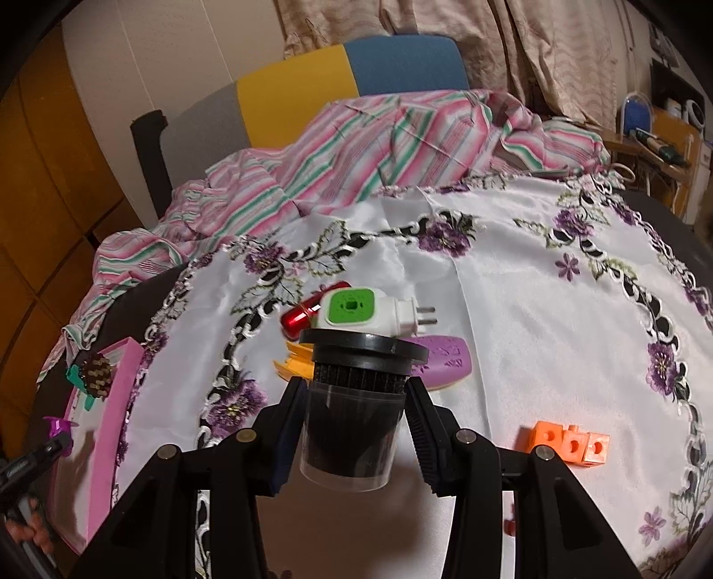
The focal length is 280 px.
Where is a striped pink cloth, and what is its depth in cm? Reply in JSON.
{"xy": [365, 143], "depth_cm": 49.8}
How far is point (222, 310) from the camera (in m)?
0.304
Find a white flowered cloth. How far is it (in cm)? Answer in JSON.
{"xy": [580, 318], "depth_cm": 18.7}
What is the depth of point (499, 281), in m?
0.237
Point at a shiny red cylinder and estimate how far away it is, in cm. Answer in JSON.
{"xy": [295, 320], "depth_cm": 23.2}
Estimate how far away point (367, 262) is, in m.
0.294
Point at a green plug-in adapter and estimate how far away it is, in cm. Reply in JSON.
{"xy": [365, 310], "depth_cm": 20.0}
